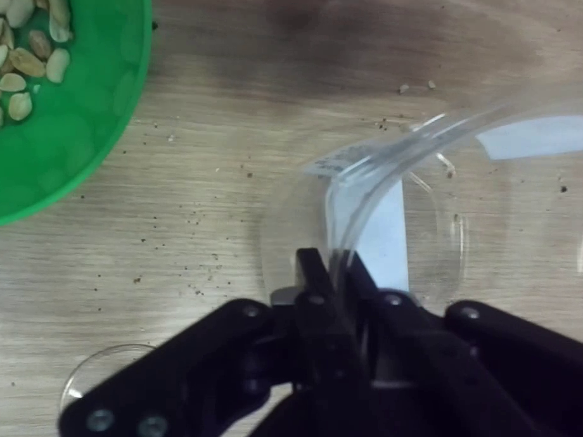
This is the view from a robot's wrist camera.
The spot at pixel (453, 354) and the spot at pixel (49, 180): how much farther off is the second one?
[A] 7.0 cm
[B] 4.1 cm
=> [A] 7.0 cm
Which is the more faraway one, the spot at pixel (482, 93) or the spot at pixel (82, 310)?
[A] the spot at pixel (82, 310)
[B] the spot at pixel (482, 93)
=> [B] the spot at pixel (482, 93)
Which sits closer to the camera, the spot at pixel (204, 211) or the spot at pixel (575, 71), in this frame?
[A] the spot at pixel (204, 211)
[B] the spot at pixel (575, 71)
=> [A] the spot at pixel (204, 211)
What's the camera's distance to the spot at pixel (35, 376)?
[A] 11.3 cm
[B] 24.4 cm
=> [B] 24.4 cm
